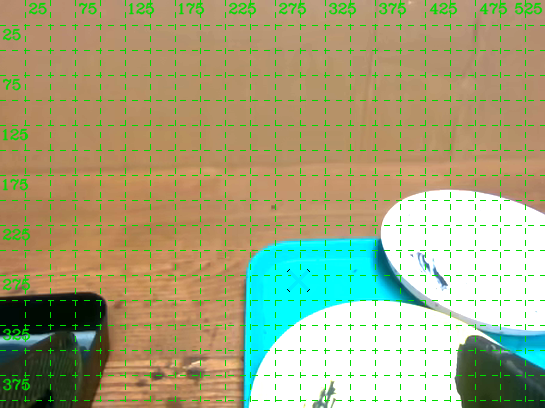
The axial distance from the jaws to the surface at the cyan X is 233 millimeters.
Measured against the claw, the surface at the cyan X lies right.
